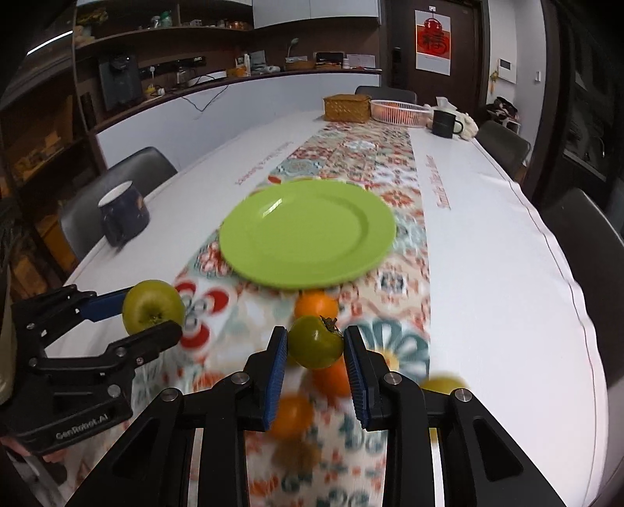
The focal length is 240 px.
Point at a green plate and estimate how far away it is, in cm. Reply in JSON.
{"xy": [308, 233], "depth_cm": 30.1}
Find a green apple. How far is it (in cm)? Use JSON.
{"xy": [152, 302], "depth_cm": 12.8}
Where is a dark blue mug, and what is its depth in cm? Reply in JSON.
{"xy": [124, 211], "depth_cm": 30.5}
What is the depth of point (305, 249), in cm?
28.0
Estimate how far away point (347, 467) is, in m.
0.13
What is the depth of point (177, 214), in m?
0.38
